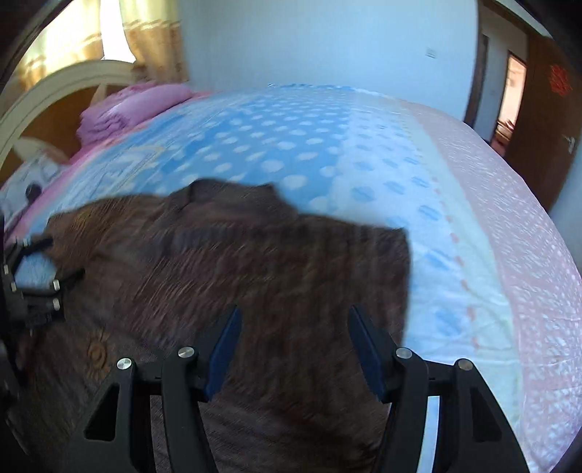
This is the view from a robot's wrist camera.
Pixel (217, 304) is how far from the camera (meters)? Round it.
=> 0.16
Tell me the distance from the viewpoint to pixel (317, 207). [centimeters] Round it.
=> 25
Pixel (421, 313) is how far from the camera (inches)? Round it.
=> 6
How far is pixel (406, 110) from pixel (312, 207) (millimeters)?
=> 744
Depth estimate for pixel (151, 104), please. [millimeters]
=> 723
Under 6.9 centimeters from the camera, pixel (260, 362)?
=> no
